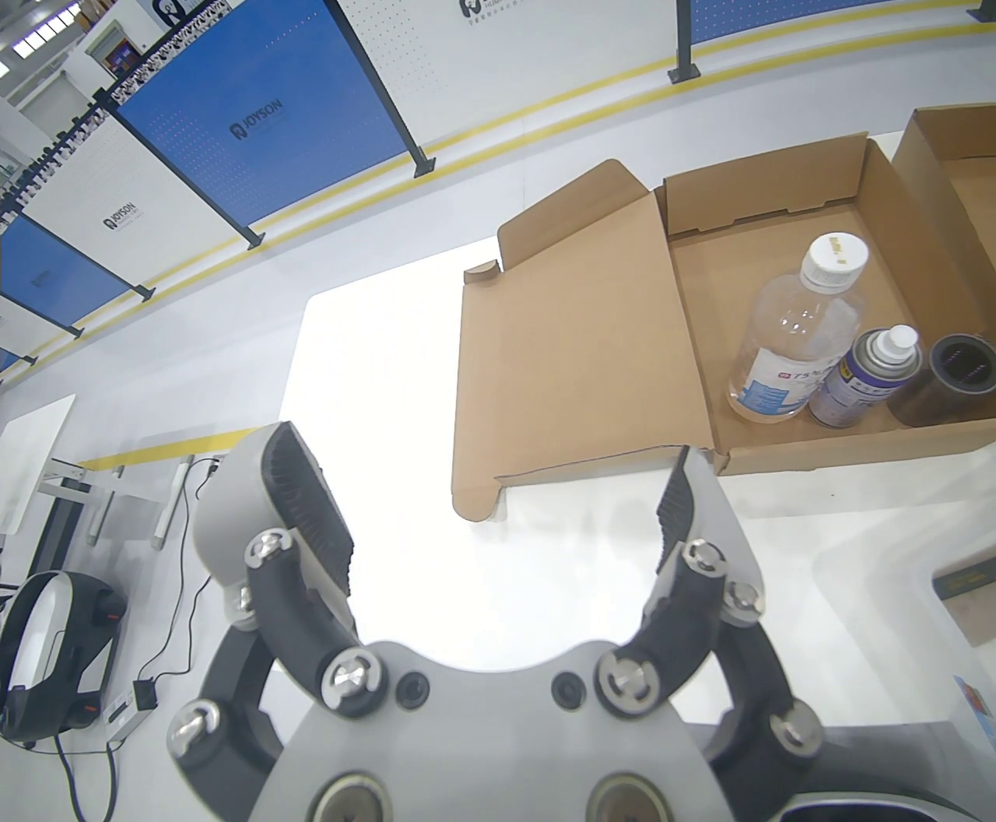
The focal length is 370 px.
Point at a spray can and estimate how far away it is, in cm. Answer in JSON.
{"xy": [880, 363], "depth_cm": 23.7}
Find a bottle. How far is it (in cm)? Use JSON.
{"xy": [804, 324], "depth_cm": 22.7}
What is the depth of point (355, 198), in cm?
236.6
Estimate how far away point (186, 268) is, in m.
3.009
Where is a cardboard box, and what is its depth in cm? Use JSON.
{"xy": [600, 349], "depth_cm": 38.2}
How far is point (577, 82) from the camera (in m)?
1.871
